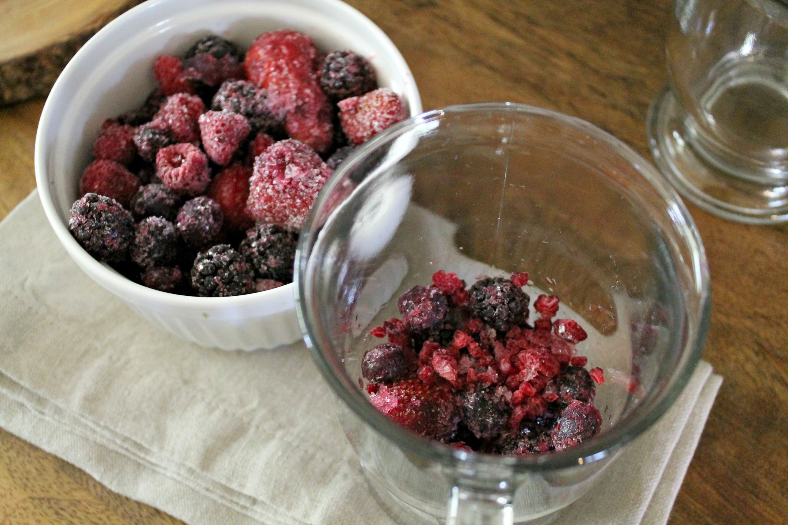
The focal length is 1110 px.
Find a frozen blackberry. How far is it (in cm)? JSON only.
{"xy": [102, 227], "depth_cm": 36.5}
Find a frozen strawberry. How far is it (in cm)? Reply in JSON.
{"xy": [419, 407], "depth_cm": 34.0}
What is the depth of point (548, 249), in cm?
37.9
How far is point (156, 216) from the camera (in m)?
0.38
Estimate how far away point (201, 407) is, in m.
0.39
